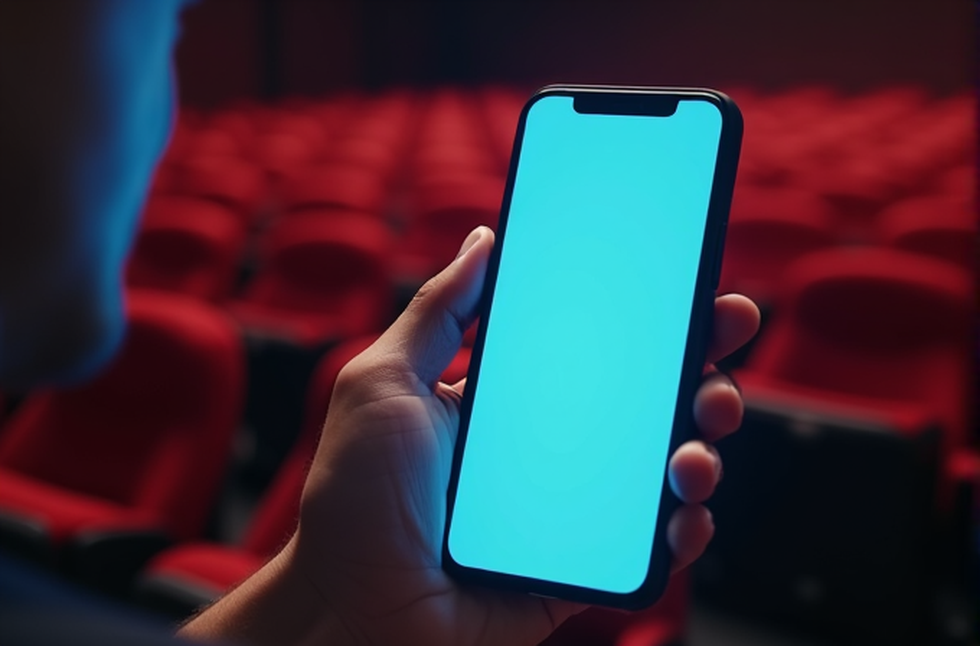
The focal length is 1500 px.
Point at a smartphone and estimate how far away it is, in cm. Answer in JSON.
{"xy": [590, 341], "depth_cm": 43.0}
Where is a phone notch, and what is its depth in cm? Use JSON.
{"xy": [627, 104], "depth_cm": 43.6}
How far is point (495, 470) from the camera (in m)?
0.436
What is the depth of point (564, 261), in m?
0.433
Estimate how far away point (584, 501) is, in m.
0.428
